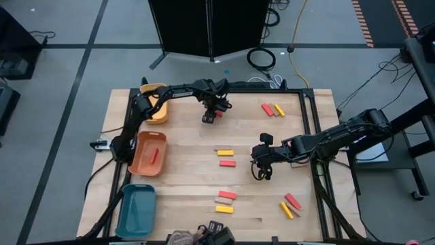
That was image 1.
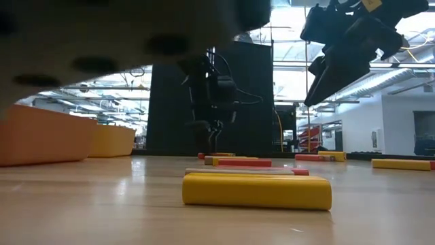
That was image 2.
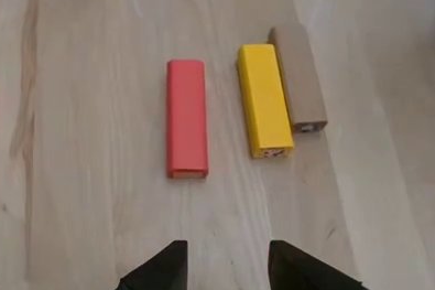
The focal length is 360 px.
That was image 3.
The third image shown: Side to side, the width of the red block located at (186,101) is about 2.4 cm.
